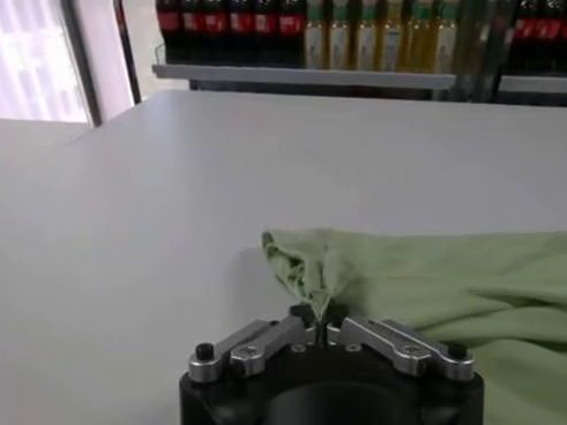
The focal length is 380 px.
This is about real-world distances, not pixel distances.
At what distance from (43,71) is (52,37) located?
19.4 centimetres

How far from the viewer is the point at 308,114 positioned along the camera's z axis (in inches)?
22.11

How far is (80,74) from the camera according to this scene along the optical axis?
186.1 cm

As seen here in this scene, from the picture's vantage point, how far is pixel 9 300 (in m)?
0.258

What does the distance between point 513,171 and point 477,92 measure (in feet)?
2.281

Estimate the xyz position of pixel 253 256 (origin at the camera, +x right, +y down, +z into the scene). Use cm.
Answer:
(-2.3, 3.4, 29.4)

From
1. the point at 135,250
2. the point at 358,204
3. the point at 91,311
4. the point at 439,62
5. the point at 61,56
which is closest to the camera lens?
the point at 91,311

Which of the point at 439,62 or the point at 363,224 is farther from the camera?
the point at 439,62

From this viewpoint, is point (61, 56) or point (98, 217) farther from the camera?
point (61, 56)

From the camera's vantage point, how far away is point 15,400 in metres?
0.198

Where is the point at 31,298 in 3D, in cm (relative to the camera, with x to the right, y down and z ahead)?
(-17.0, 5.8, 26.0)

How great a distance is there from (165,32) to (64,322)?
1.089 metres

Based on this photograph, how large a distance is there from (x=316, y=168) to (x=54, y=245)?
0.844 feet

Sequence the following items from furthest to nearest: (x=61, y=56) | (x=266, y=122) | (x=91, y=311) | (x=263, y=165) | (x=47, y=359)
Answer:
(x=61, y=56)
(x=266, y=122)
(x=263, y=165)
(x=91, y=311)
(x=47, y=359)

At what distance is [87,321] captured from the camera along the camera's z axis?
9.54 inches

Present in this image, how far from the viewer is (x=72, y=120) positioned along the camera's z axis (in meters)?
2.045

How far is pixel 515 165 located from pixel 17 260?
48.8 centimetres

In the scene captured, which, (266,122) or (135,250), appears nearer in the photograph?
(135,250)

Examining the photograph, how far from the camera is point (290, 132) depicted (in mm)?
506

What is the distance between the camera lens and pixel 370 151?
45.5cm

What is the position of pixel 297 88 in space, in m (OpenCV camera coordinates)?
(0.049, -0.430, 1.329)

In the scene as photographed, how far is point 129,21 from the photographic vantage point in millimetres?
1615

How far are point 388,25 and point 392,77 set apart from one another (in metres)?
0.136
